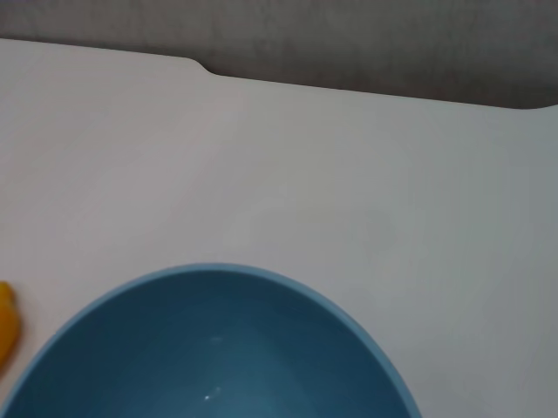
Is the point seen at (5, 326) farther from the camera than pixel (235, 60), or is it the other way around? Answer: Pixel (235, 60).
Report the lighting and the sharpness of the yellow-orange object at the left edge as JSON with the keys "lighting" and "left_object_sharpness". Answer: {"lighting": "dim", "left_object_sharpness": "blurry"}
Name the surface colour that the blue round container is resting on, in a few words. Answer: On a white surface.
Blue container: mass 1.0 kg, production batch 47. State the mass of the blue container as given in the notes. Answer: The blue container's mass is given as 1.0 kg.
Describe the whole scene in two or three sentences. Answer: A round blue container, probably a bowl, sits on a plain white surface and is cut off by the bottom of the frame. Part of a yellow-orange object shows at the left edge. A dark grey area runs along the top, beyond the edge of the white surface.
